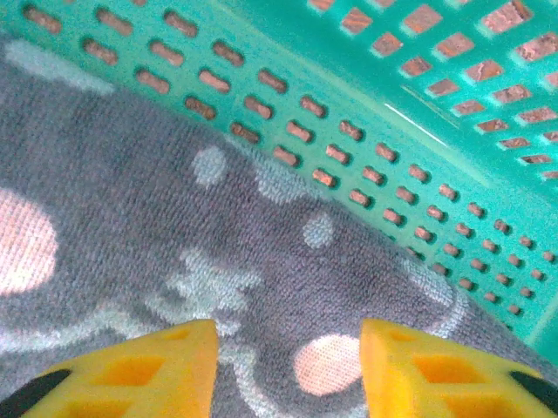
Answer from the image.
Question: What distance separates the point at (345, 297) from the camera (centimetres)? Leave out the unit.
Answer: 10.8

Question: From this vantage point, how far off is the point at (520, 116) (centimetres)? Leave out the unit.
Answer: 9.3

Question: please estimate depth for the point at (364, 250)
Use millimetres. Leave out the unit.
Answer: 106

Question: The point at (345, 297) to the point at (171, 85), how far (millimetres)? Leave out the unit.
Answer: 83

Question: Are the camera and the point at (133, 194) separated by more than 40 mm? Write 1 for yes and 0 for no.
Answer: 1

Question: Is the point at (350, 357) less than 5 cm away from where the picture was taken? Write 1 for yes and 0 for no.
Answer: 0

